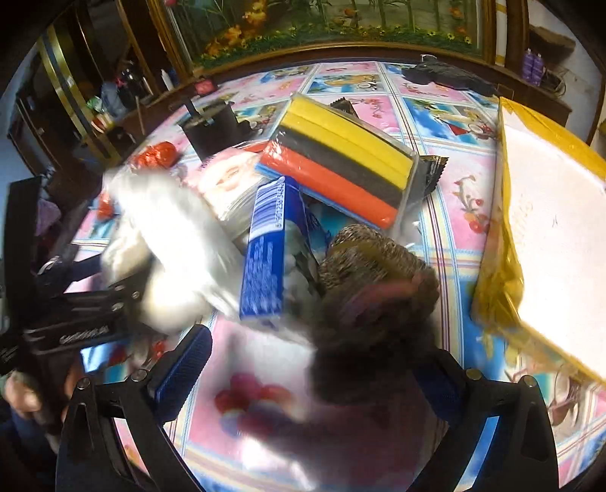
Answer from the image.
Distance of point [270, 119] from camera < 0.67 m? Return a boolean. true
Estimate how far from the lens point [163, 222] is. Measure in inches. 4.5 in
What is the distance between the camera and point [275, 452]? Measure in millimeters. 95 mm
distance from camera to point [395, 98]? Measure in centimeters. 28.2 cm
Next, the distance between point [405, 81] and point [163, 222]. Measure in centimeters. 46.4 cm
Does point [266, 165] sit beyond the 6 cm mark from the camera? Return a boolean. true
